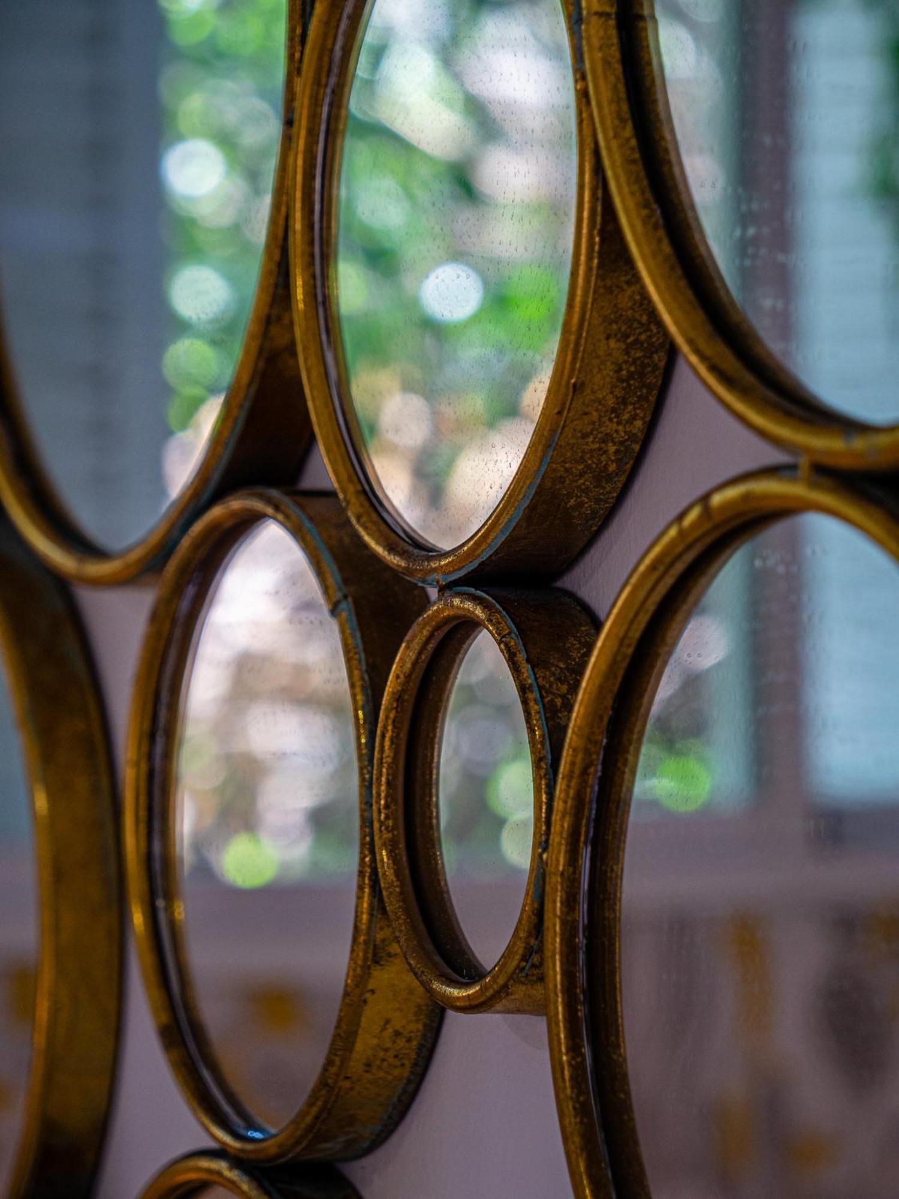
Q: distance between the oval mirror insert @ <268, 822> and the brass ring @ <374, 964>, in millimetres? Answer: 54 mm.
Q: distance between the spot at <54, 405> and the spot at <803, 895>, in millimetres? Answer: 325 mm.
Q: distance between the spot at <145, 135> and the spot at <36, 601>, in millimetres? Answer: 144 mm.
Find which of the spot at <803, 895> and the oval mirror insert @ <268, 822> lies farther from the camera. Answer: The oval mirror insert @ <268, 822>.
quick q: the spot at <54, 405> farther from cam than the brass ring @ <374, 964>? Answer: Yes.
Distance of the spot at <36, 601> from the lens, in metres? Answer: 0.627 m.
